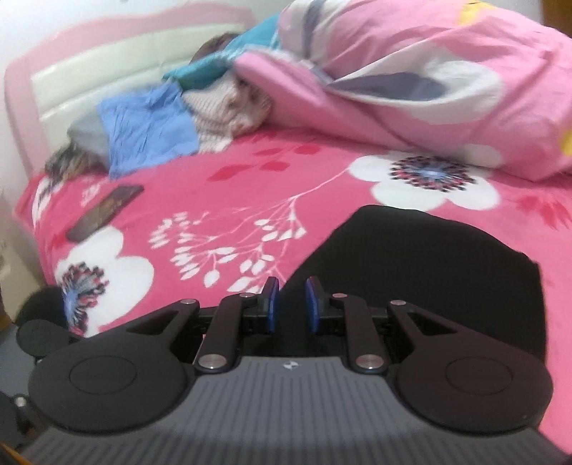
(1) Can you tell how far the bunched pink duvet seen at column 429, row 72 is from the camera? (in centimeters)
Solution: About 32 cm
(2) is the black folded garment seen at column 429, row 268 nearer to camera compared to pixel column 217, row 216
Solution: Yes
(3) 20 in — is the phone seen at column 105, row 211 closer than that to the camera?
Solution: Yes
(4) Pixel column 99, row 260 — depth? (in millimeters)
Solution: About 280 mm
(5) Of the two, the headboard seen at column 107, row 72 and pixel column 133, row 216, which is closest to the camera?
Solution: Pixel column 133, row 216
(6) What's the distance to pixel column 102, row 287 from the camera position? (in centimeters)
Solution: About 24 cm
